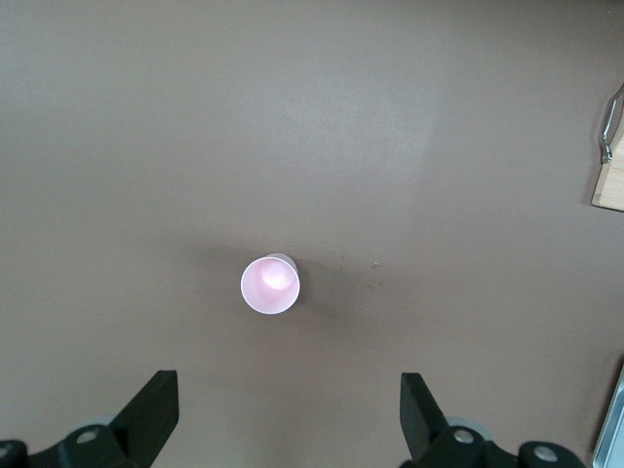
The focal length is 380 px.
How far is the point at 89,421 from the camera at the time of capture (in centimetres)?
61.9

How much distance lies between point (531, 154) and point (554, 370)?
1.102 feet

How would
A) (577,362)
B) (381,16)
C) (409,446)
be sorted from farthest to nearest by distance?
(577,362) → (381,16) → (409,446)

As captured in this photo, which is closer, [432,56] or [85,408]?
[432,56]

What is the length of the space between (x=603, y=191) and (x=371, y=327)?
1.263ft

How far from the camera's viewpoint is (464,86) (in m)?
0.519

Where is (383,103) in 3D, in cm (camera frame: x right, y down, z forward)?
(9.6, -18.7, 52.5)

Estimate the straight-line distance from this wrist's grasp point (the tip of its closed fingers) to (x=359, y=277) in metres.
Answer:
0.410

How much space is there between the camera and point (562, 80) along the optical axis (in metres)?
0.514

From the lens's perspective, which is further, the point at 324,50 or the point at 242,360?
the point at 242,360

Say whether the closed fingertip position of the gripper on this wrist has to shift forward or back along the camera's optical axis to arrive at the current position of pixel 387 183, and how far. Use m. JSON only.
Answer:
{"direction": "forward", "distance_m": 0.379}

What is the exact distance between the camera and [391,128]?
530 mm

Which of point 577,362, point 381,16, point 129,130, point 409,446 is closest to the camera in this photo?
point 409,446

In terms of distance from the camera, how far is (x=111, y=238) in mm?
567

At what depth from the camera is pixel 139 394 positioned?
0.129m

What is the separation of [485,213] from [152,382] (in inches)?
20.46

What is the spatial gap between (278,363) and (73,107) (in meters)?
0.483

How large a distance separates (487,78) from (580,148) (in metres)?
0.166

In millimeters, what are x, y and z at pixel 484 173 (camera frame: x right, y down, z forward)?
(241, -93, 537)

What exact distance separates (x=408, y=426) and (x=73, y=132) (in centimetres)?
60.1

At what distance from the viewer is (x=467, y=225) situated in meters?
0.550

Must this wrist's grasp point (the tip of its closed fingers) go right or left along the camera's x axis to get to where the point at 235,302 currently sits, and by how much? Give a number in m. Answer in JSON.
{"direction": "left", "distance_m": 0.112}

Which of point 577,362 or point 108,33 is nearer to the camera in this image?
point 108,33

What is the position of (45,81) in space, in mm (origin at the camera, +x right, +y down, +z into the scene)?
(-383, -223, 532)

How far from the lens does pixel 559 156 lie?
1.741 ft

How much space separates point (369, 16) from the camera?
508mm

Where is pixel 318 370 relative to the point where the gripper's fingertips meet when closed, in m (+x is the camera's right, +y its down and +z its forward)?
(0.015, 0.147, 0.429)
